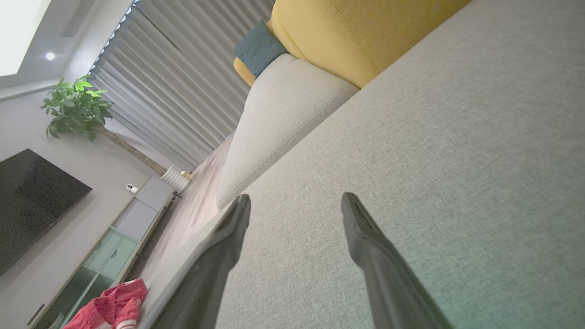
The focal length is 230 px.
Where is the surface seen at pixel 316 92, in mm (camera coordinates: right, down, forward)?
(68, -254, 635)

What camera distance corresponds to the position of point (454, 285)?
5.03 inches

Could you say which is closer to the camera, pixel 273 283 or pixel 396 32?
pixel 273 283

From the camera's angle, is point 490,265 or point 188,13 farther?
point 188,13

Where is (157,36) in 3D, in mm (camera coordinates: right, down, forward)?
(-1897, -2048, 3074)

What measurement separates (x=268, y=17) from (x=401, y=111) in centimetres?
361.6

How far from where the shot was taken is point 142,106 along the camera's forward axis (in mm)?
3506

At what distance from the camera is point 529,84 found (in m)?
0.164

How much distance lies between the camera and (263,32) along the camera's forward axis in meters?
2.404

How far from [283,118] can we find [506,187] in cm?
59.5

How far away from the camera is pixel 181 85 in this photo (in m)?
3.410

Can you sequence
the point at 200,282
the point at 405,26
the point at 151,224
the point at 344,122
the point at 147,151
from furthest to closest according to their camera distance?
the point at 147,151
the point at 151,224
the point at 405,26
the point at 344,122
the point at 200,282

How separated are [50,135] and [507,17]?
3.922m

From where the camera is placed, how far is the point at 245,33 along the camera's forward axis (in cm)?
315.5

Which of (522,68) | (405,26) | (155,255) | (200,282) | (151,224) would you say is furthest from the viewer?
(151,224)

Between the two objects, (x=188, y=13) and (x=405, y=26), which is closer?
(x=405, y=26)

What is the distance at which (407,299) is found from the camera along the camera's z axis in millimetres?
59

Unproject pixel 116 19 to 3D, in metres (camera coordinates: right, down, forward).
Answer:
(-2.381, -2.200, 2.896)

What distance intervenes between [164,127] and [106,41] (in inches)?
52.89

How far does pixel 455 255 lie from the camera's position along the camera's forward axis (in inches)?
5.32

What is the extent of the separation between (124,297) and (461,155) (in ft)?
2.034

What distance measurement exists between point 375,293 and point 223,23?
3881mm

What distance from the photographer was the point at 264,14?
3062 mm
